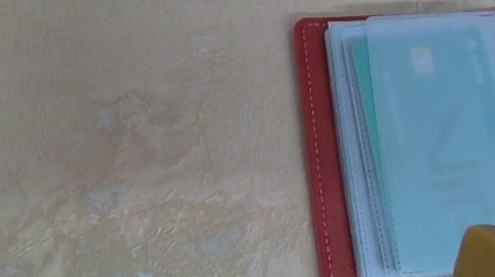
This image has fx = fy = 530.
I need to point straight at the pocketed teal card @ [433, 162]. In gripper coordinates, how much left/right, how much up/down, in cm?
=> right: 9.2, then down: 4.8
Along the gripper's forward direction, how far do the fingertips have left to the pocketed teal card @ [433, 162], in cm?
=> 9.1
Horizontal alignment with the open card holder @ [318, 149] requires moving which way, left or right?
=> right
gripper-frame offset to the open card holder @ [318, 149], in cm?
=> right: 5.0, then down: 4.7, then forward: 9.8
